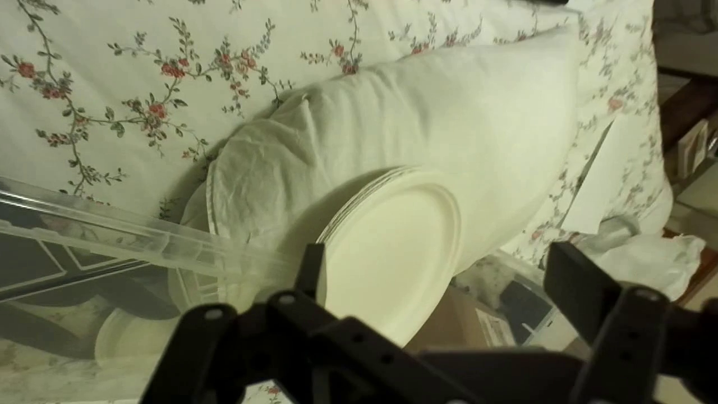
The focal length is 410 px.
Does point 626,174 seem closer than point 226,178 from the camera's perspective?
No

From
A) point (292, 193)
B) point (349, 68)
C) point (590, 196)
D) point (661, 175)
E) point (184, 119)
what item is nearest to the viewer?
point (292, 193)

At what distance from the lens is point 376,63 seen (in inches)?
22.38

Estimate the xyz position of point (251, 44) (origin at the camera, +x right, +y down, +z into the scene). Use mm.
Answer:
(-129, -187, 482)

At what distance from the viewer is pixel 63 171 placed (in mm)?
449

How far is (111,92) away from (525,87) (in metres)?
0.508

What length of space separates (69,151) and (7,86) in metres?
0.079

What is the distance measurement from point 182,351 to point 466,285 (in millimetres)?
898

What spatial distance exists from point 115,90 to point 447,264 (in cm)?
43.3

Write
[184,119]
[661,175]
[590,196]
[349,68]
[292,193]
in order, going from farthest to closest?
[661,175], [590,196], [349,68], [184,119], [292,193]

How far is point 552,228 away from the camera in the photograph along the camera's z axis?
98.4 centimetres

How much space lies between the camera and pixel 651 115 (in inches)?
37.69

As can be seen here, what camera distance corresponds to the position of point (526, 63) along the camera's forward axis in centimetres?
57.7

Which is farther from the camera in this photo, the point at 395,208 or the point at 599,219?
the point at 599,219

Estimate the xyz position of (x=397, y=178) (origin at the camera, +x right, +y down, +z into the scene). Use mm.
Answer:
(35, -26, 401)

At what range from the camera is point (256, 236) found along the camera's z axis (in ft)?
1.330

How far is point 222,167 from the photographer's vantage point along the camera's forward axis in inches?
18.04

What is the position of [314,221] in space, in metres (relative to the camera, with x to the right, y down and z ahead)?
(-0.046, 0.017, 0.407)

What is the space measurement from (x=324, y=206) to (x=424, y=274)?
0.195 meters

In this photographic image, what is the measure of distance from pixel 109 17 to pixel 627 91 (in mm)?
937

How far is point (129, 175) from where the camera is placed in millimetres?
485

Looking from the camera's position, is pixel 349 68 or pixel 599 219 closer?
pixel 349 68

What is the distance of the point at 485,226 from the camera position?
0.588 m
